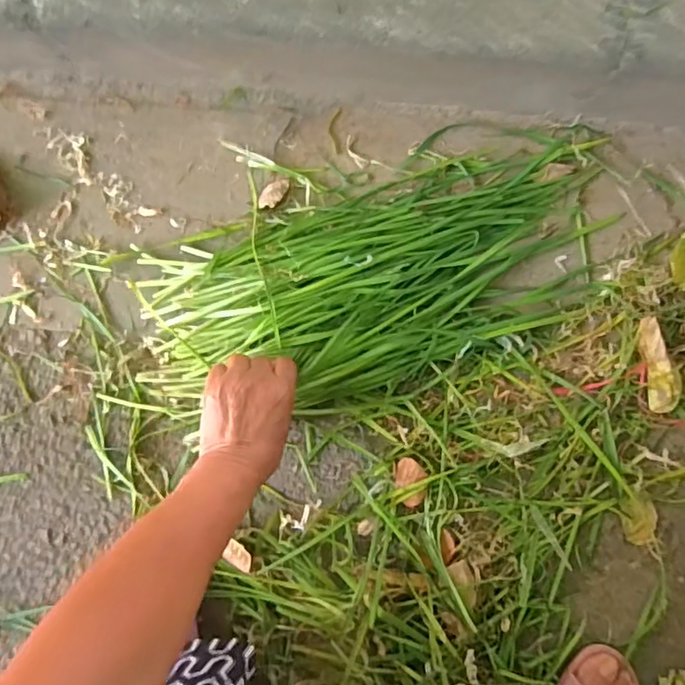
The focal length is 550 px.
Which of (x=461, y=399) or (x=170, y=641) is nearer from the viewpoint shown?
(x=170, y=641)

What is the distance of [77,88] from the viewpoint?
1.871 feet

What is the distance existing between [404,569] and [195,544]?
9.77 inches

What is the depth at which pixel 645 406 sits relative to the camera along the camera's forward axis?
540 mm

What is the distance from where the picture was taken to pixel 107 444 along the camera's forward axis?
0.542m

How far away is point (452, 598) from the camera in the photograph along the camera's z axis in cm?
50.3

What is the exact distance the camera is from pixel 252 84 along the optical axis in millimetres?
551

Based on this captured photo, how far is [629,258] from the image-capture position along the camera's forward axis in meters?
0.549

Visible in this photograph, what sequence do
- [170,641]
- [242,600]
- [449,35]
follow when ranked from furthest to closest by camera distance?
[242,600]
[449,35]
[170,641]

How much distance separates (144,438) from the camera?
21.30 inches

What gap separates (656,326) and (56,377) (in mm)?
586

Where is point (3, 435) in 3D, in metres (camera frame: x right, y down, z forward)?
(-0.325, 0.089, 0.540)

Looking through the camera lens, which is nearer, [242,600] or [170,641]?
[170,641]

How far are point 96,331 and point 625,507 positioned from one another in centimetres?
54.4

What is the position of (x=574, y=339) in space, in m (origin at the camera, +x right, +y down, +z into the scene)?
(0.232, -0.003, 0.548)

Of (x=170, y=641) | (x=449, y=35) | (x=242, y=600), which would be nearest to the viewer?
(x=170, y=641)

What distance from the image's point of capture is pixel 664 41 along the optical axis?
457 mm

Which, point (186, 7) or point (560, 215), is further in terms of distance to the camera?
point (560, 215)

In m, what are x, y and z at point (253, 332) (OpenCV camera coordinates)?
(-0.084, -0.010, 0.526)

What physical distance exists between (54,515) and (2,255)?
0.258 metres

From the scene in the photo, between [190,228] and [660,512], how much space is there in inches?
21.31

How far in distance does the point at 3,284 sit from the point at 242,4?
348mm

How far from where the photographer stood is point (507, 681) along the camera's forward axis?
19.81 inches
